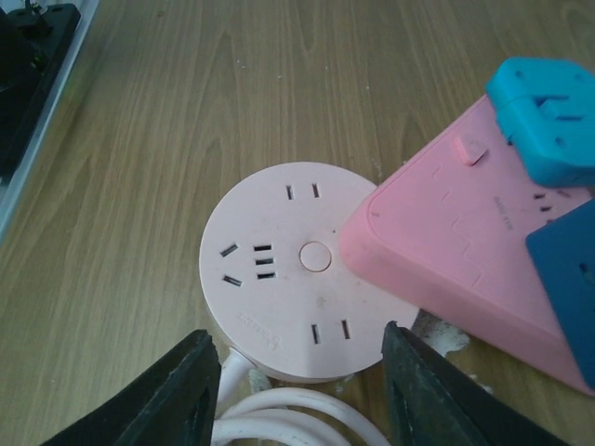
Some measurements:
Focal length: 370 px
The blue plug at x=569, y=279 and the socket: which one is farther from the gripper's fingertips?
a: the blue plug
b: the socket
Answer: a
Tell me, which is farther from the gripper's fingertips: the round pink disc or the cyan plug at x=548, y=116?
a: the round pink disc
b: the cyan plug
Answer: b
